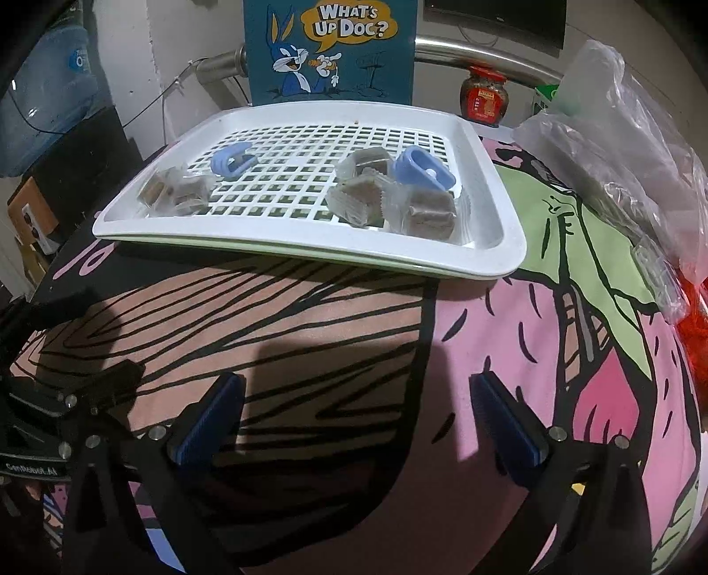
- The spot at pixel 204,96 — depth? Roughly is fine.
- 396 millimeters
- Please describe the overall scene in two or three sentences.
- A white perforated tray holding several clear-wrapped brownish pieces and two blue plastic items rests on a surface covered with a colourful cartoon-style print. Behind it are a teal panel with a cartoon rabbit, a jar with a red lid and, to the right, some clear plastic bags. The dark jaws of a gripper extend into the view from the bottom.
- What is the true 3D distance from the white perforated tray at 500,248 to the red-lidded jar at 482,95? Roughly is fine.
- 377 millimeters
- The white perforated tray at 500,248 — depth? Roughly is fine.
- 114 millimeters
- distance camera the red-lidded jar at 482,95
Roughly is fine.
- 308 millimeters
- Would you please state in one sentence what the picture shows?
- The picture shows a gripper's view of a white lattice-bottomed tray with small wrapped pieces and blue plastic objects, set on a cartoon-patterned covering in a cluttered room.
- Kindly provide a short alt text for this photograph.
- A robotic gripper faces a white tray of small wrapped items on a brightly printed cover.
